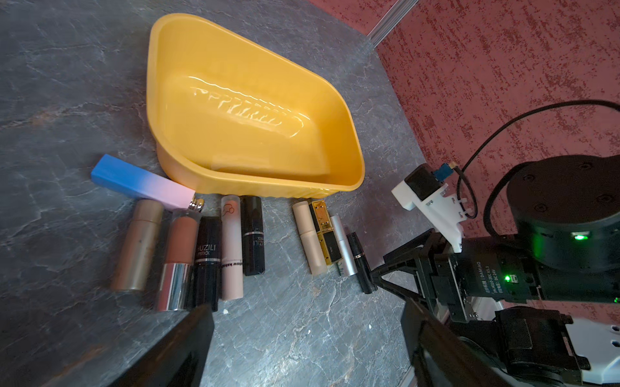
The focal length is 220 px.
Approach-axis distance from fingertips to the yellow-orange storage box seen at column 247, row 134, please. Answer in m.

0.218

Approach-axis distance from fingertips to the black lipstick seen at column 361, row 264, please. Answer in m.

0.164

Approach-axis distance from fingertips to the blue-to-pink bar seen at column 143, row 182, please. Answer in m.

0.101

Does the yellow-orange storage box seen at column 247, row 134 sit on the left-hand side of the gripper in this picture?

Yes.

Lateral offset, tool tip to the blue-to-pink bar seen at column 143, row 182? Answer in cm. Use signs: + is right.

-13.5

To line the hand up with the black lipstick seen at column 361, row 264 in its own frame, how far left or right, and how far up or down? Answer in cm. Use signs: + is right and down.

[7.4, 13.2]

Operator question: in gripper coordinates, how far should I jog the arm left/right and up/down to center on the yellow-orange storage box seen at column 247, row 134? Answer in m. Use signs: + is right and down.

[-0.076, -0.024]

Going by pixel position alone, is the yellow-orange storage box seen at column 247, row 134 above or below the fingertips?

Above.

